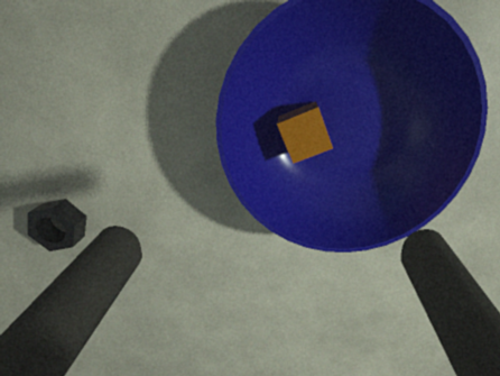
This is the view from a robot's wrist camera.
What is the distance that the fingertips are from the bowl seen at <373, 111> in centimeters? No need to be exact. Return JSON. -> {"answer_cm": 15}
Want to know: the nut seen at <51, 231> or the block seen at <304, 133>, nearer the gripper tips? Return JSON. -> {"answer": "block"}
I'm aiming for the surface at <428, 24>: left or right from here? Return JSON. -> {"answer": "right"}
Before approaching the surface at <262, 106>, how far must I move horizontally and vertically to be lined up in centimeters? No need to be exact. Return JSON. Use signs: + is right and down. -> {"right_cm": -1, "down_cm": -2}
Which way and how far, horizontally and vertically, to line the fingers up with the surface at <440, 2> in centimeters? No need to be exact. Return JSON. Use signs: + is right and down. -> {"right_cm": 9, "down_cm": -8}
